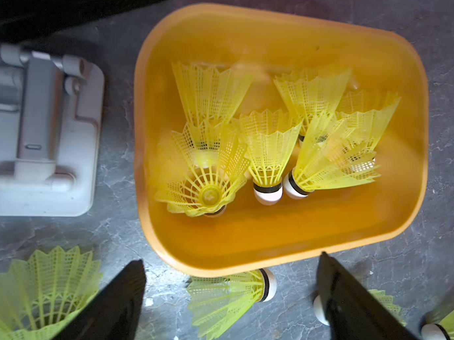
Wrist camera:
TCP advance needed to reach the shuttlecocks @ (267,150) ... 86 mm
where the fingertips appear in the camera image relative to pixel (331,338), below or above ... above
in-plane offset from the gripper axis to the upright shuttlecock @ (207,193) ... 19 mm to the left, then 22 mm down
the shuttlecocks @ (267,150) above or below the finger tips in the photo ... above
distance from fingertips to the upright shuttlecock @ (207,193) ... 81 mm
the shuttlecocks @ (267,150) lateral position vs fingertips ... 28 mm to the right
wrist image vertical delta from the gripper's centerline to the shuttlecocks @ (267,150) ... 8 mm up
